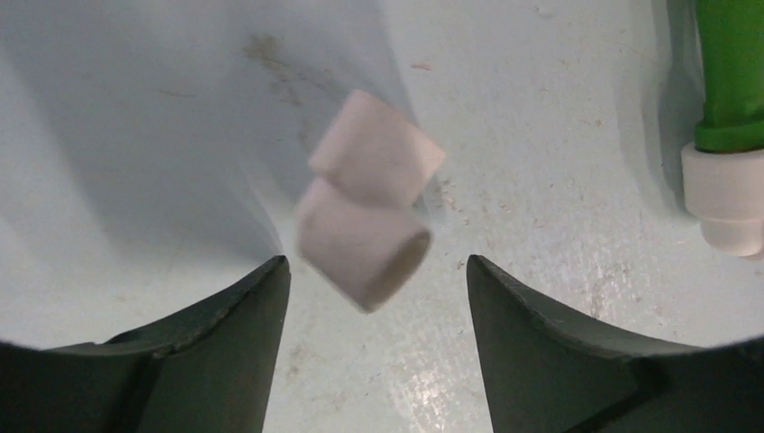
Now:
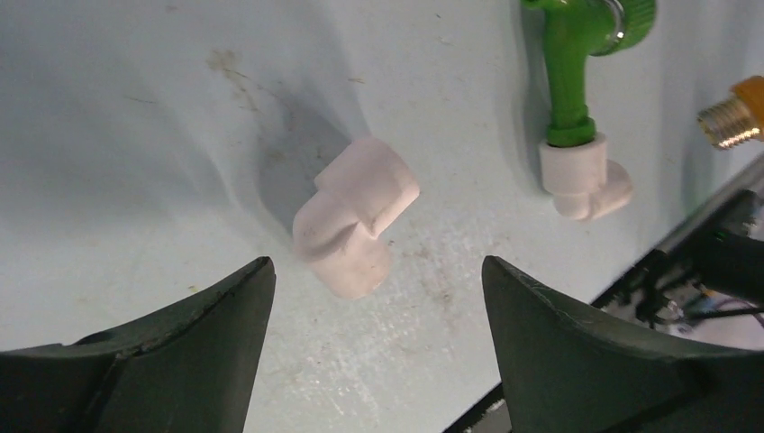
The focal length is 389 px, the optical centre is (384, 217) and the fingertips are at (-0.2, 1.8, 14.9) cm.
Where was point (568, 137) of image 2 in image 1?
[731, 139]
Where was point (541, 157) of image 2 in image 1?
[685, 167]
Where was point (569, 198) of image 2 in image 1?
[728, 226]
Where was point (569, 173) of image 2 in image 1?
[730, 190]
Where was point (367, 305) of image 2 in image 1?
[427, 337]
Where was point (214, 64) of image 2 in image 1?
[252, 52]
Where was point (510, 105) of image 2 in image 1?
[640, 96]
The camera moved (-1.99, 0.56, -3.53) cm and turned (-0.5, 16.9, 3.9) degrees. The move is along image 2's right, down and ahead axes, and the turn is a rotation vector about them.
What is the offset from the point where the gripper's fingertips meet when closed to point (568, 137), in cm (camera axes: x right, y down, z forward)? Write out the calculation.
Same point in image 1: (731, 139)
Lens distortion: small
With the camera's turn undone = (731, 139) rotated by (0.5, -16.9, -3.9) degrees = (560, 134)
Parallax in x = 560 - 568 = -8 px, too small to triangulate
Depth by eye ≈ 22.4 cm
Right of the camera = (x - centre x) · depth / focal length = (568 - 384) · 22.4 / 389 = 10.6 cm
Down from the camera = (y - centre y) · depth / focal length = (137 - 217) · 22.4 / 389 = -4.6 cm
From the fingertips = (right, down, depth) - fingertips = (10.6, -4.6, 22.4) - (-0.2, 1.8, 14.9) = (10.8, -6.4, 7.5) cm
Between the fingers? no
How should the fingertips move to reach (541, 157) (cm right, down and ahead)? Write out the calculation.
Same point in image 1: (685, 167)
Lens distortion: small, but the parallax is too slight for a reliable depth
Depth by eye ≈ 24.1 cm
Right of the camera = (x - centre x) · depth / focal length = (541 - 384) · 24.1 / 389 = 9.7 cm
Down from the camera = (y - centre y) · depth / focal length = (157 - 217) · 24.1 / 389 = -3.7 cm
From the fingertips = (right, down, depth) - fingertips = (9.7, -3.7, 24.1) - (-0.2, 1.8, 14.9) = (9.9, -5.5, 9.2) cm
Between the fingers? no
